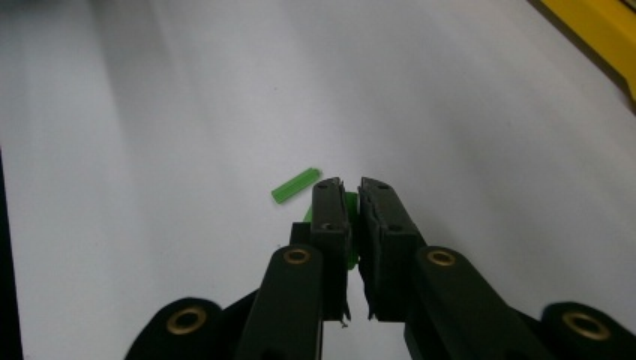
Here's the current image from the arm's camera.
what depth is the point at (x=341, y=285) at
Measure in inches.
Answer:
2.8
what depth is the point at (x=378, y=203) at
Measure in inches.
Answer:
3.2
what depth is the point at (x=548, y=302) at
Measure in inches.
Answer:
5.1
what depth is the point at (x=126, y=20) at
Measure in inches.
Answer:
8.8
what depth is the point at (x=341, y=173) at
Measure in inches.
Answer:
6.4
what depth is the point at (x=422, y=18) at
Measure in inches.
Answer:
7.4
